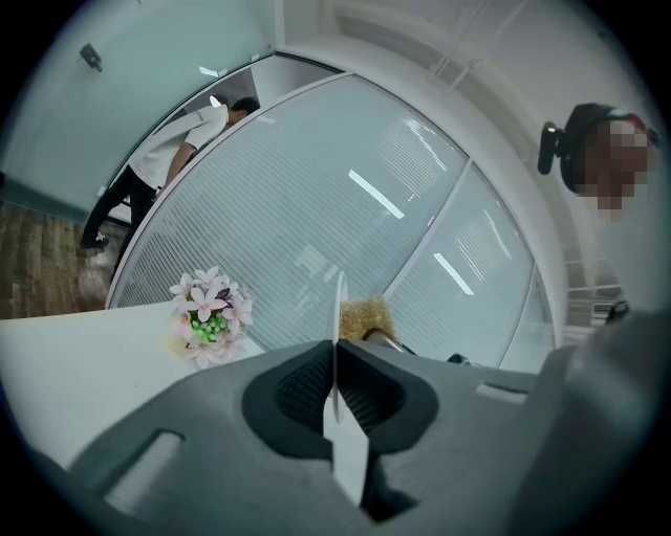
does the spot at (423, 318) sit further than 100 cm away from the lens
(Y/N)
N

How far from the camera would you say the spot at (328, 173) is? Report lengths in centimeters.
66.0

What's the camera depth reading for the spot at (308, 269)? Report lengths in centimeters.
60.8

